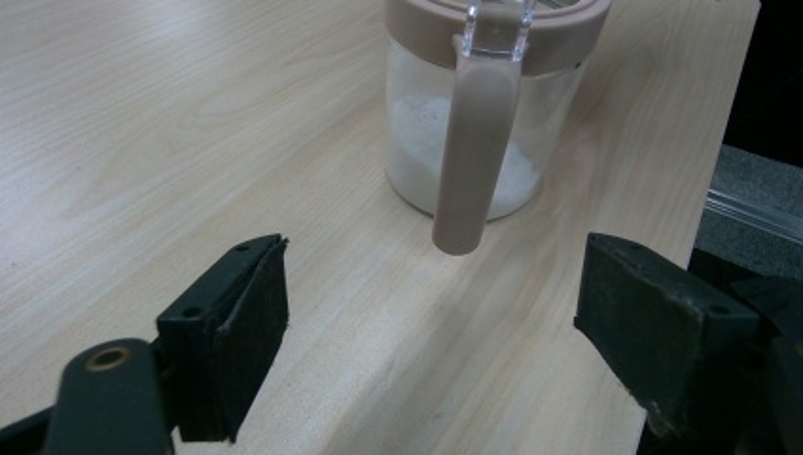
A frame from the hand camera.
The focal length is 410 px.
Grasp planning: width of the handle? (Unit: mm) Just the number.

18

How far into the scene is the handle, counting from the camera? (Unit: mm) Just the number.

123

